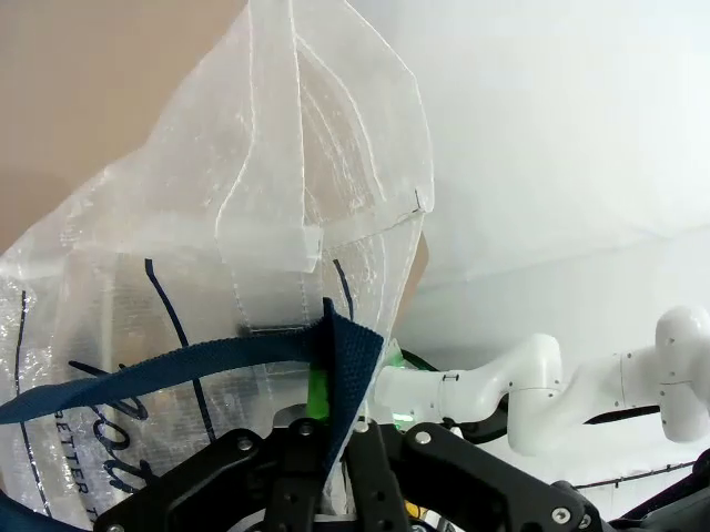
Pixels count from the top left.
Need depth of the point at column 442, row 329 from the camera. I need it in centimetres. About 134.5 cm
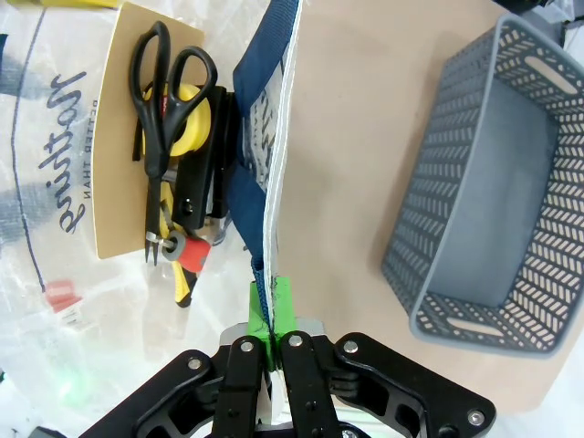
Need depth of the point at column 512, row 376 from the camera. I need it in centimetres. About 43.6 cm
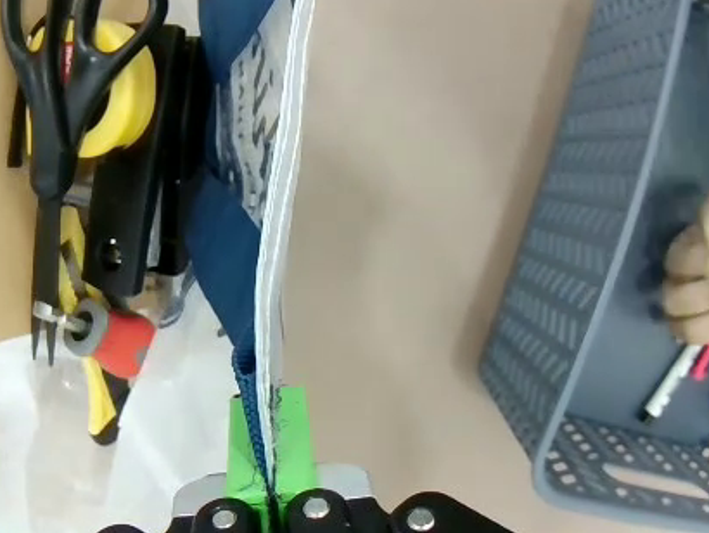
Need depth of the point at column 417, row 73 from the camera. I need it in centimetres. About 35.3 cm
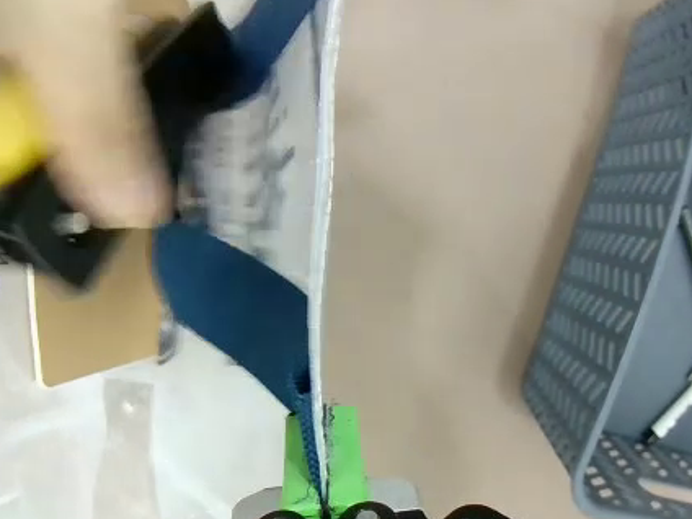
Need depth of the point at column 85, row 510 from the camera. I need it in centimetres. About 37.5 cm
